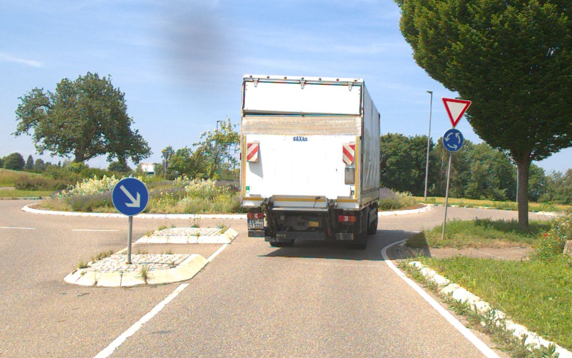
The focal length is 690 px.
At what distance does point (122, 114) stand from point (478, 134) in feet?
209

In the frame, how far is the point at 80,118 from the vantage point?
76.3 m

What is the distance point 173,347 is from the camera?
648cm

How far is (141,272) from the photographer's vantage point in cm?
1068

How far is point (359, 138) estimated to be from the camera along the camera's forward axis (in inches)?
550

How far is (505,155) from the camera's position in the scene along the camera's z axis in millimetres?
20704

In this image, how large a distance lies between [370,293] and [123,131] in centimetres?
7176

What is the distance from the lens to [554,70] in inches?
692

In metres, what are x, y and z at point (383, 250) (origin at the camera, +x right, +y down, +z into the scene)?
(2.31, 1.63, 16.23)

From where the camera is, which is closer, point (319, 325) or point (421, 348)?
point (421, 348)

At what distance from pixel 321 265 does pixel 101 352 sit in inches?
286

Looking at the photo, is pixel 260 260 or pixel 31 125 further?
pixel 31 125

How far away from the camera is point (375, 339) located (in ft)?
22.2

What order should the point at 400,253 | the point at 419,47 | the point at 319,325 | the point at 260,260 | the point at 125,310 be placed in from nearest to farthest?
the point at 319,325 < the point at 125,310 < the point at 260,260 < the point at 400,253 < the point at 419,47

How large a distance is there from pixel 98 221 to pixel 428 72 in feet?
43.8

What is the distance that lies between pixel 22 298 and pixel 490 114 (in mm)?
13718

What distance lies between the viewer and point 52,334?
7.13 metres

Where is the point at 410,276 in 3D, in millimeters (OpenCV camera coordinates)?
(2109, 1569, 11505)

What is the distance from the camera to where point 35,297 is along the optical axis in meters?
9.39

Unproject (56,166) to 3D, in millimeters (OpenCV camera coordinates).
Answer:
(-20448, -1008, 62605)

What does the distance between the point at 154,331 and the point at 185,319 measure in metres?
0.72

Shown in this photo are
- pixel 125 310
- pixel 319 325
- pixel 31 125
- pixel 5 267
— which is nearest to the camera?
pixel 319 325

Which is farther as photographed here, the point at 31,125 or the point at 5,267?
the point at 31,125
